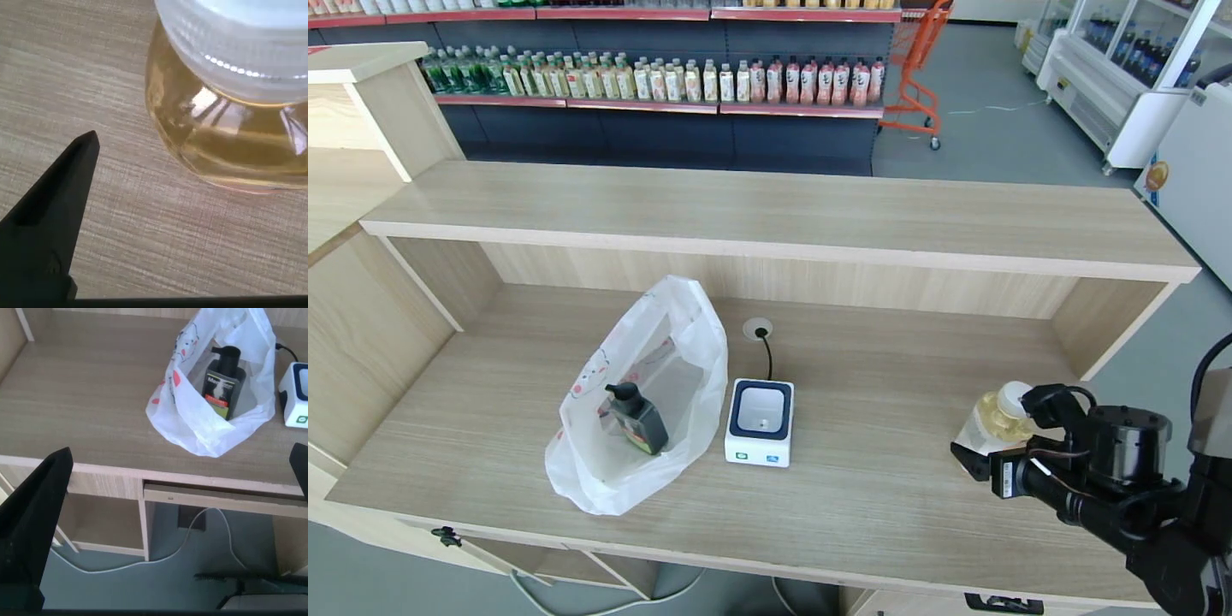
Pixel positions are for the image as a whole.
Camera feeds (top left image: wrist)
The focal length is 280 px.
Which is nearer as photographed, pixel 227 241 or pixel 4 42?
pixel 227 241

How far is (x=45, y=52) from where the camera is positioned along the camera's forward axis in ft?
0.78

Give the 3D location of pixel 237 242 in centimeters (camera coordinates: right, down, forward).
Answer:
(5.5, 5.8, 17.9)

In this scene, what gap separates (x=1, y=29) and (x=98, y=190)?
16.6 centimetres

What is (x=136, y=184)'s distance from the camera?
0.20 m

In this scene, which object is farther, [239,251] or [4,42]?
[4,42]

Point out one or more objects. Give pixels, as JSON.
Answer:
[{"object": "bottle", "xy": [271, 128]}]

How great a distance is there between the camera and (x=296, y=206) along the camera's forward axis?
0.573ft

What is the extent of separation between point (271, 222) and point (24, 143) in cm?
18.9

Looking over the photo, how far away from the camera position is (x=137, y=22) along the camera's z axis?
8.84 inches

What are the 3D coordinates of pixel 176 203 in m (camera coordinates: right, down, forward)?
(0.016, 0.034, 0.191)

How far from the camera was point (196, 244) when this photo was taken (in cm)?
18.4

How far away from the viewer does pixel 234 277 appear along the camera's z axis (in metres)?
0.17

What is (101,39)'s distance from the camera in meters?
0.23

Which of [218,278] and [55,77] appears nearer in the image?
[218,278]

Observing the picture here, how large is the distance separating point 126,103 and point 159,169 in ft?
0.18

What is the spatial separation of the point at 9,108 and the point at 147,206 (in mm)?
136

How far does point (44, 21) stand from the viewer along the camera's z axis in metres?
0.24
